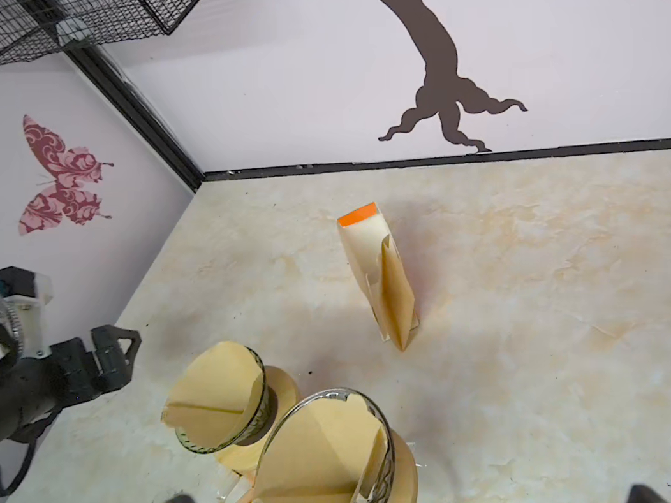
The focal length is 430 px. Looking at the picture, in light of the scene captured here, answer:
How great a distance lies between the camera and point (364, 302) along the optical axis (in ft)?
1.974

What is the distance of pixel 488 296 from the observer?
51.8cm

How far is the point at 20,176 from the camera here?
0.775m

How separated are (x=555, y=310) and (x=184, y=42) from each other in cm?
70.2

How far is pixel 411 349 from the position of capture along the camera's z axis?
0.526 m

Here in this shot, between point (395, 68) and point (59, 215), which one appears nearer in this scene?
point (395, 68)

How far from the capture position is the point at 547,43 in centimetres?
54.4

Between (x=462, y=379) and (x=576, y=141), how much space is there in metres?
0.400

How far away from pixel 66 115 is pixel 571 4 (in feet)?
2.659

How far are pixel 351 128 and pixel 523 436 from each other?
1.817 ft

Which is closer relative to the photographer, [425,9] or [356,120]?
[425,9]

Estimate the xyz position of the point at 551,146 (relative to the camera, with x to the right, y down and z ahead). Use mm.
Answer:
(343, -156, 636)

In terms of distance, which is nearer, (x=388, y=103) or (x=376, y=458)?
(x=376, y=458)

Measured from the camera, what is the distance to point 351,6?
616 millimetres

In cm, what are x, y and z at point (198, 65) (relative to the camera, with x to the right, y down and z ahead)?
(-22.5, -29.8, 80.2)

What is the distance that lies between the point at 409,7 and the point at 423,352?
0.432 metres

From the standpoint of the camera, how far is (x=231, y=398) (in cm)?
45.6

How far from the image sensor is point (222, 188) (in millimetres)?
929

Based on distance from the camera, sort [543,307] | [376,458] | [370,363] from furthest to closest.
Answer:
[370,363], [543,307], [376,458]

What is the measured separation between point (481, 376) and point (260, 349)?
0.320 m

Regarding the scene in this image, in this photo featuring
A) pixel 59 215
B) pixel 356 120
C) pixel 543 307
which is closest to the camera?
pixel 543 307

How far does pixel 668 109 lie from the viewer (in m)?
0.528

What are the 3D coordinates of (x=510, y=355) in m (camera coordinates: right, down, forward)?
(0.202, 0.112, 0.463)
